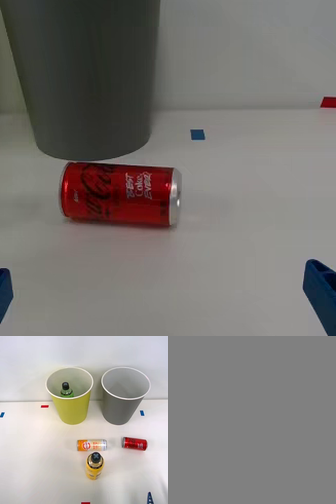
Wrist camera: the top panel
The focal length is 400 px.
1. Find the true width of the red can at pixel (120,194). Measure in centimetres. Digits only.
5.4
2. Check which of the red can at pixel (120,194) and the gray bin at pixel (82,51) is farther from the camera.
gray bin
3. how long the red can at pixel (120,194) in real life
Measure in centimetres. Digits only.
10.5
4. What's the as-the-crow-flies distance from the gray bin at pixel (82,51) to the red can at pixel (120,194) (centimetres)? Digits only.
17.5
